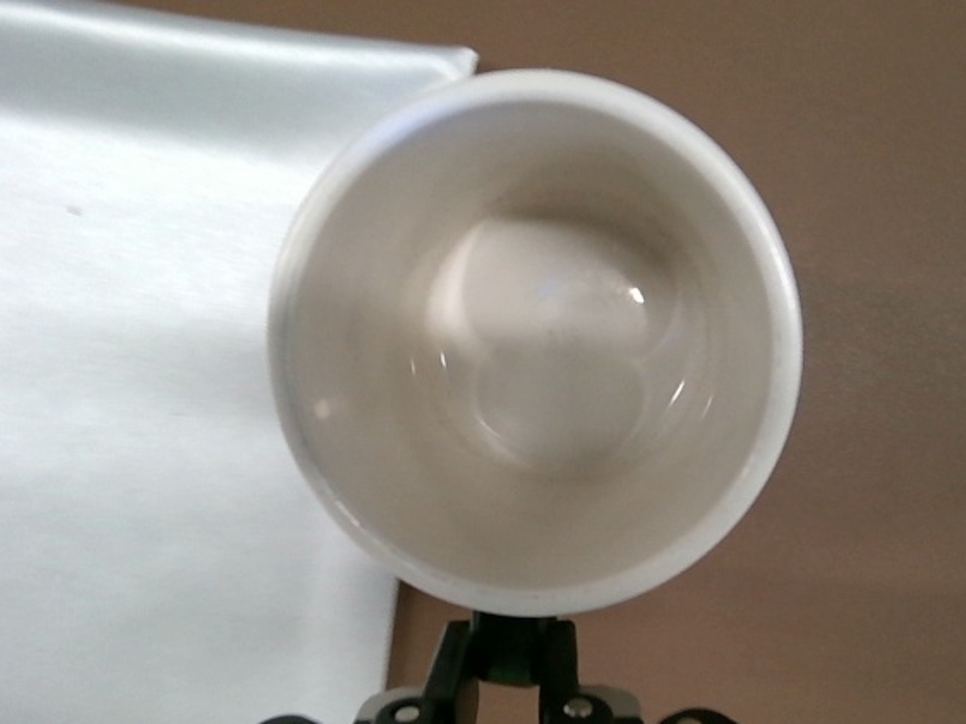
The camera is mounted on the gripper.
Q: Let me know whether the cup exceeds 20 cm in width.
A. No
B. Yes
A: A
